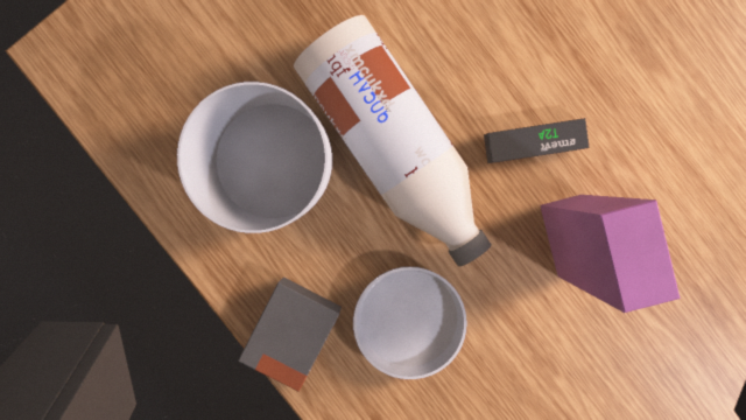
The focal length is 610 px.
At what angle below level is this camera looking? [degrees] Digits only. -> 87
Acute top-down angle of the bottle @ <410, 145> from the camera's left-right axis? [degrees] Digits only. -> 56
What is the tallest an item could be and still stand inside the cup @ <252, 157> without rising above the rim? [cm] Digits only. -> 7.7
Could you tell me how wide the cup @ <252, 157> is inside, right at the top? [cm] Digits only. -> 9.6
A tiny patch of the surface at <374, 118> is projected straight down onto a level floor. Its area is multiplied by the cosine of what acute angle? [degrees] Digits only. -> 10
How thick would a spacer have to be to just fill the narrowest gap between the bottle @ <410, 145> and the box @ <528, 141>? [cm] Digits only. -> 2.3
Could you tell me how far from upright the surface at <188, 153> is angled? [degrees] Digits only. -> 1
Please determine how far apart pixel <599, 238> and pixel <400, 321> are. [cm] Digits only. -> 18.1
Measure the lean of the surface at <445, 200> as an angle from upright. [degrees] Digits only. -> 62
